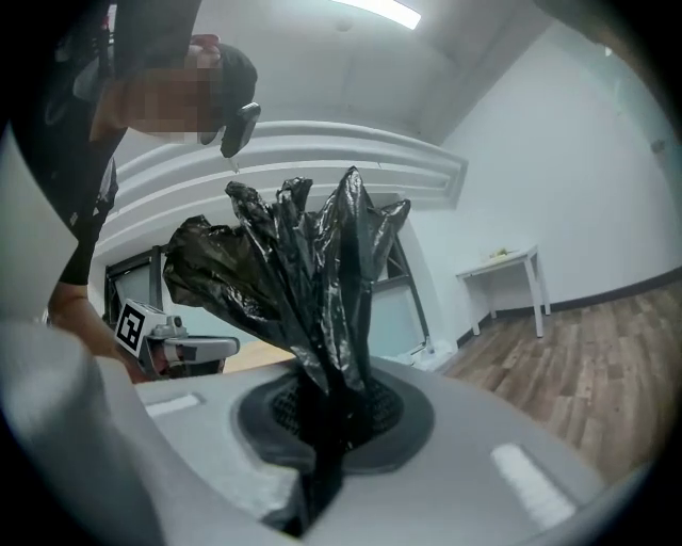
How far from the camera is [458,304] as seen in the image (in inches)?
59.75

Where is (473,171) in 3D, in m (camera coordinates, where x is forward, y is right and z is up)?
(1.494, 1.657, 1.277)

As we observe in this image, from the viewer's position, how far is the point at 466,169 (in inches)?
62.12

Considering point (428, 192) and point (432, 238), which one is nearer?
point (432, 238)

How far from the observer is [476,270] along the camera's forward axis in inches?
53.48

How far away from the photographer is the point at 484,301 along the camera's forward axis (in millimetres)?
1667

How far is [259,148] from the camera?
92.4cm

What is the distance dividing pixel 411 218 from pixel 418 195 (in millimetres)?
462

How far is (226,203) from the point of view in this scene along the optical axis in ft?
3.826

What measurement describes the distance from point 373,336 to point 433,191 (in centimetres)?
204.7

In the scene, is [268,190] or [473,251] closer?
[268,190]

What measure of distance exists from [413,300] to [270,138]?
204.8 centimetres

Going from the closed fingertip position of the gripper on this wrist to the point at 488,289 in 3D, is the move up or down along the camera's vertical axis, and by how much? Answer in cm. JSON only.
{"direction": "down", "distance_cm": 18.1}

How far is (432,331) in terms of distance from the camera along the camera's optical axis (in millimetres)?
1542

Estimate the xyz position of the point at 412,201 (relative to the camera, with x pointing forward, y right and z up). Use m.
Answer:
(1.705, 0.820, 0.830)

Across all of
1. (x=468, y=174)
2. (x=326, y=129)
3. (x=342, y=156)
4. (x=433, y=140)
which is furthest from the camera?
(x=433, y=140)

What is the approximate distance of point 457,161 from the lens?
1510mm

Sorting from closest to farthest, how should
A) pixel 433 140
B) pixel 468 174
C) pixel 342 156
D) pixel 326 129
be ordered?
pixel 326 129 → pixel 342 156 → pixel 468 174 → pixel 433 140

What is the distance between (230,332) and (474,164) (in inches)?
129.54

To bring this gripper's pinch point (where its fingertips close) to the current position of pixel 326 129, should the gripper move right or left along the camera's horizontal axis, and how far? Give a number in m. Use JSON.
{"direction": "left", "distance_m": 0.111}

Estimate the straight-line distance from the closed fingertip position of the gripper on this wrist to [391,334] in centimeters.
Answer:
168.4

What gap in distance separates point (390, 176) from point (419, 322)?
67.36 inches

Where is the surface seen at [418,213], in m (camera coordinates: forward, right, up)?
(1.660, 0.852, 0.656)

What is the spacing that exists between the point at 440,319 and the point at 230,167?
2.286 meters

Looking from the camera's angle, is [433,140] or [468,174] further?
[433,140]

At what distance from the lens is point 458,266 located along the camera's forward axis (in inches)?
65.90

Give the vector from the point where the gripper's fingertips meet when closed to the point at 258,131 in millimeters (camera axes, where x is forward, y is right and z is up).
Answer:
(676, -550, 977)
